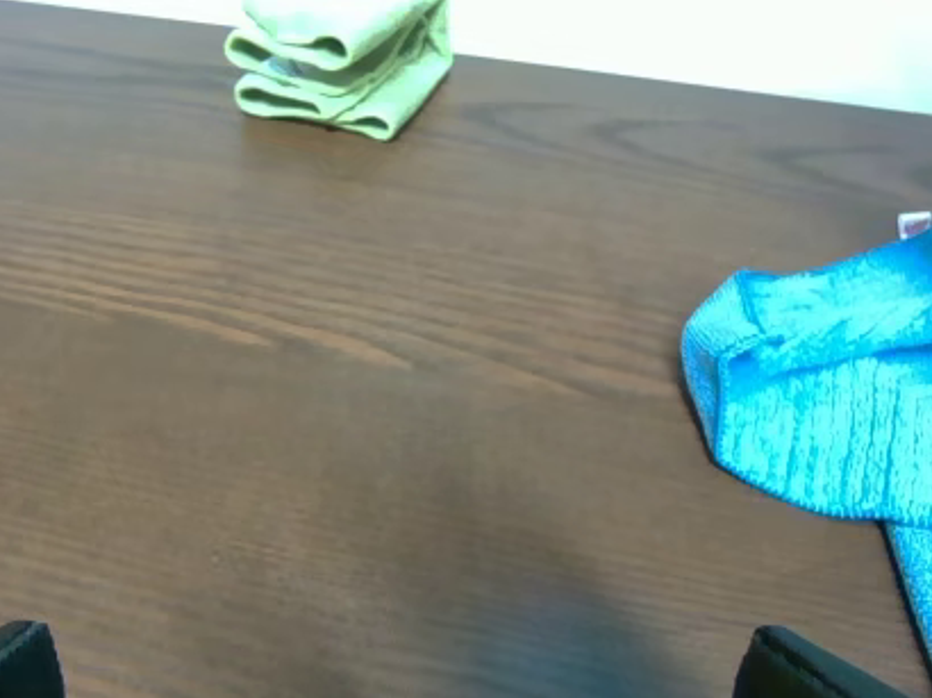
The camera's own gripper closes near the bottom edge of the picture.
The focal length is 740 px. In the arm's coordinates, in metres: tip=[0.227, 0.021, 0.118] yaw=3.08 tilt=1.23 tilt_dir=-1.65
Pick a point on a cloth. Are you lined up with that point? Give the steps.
Cloth: pixel (344, 57)
Going straight down, the gripper lands: below the image
Error right in the image: about -0.024 m
Error up in the image: about 0.399 m
Image right, in the arm's axes = (cos(yaw), sin(yaw)) = (cos(3.08), sin(3.08)) = (-0.998, 0.062)
Image up, in the arm's axes = (-sin(yaw), cos(yaw)) = (-0.062, -0.998)
Move = error right * image right + error up * image up = -0.024 * (-0.998, 0.062) + 0.399 * (-0.062, -0.998) = (-0.001, -0.400) m
Target = tip + move = (0.227, 0.021) + (-0.001, -0.400) = (0.226, -0.379) m
Distance to move = sqrt((-0.001)^2 + (-0.400)^2) = 0.400 m
Lined up (within 0.02 m)? 0.400 >= 0.02, so no
